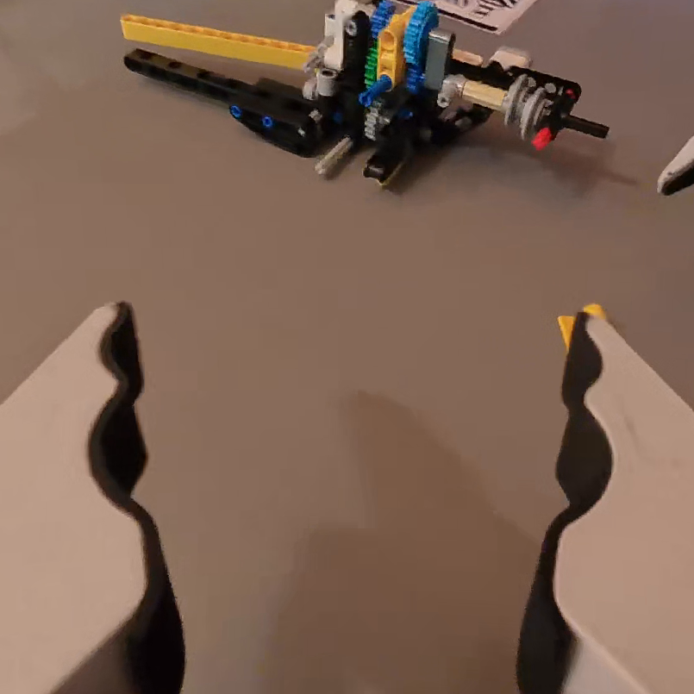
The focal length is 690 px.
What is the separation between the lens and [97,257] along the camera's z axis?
0.263 meters

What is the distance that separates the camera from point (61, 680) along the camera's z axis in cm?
6.4

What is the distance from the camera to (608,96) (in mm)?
334

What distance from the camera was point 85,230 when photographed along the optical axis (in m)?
0.272

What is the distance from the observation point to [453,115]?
0.316 metres

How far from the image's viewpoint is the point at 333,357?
9.14 inches
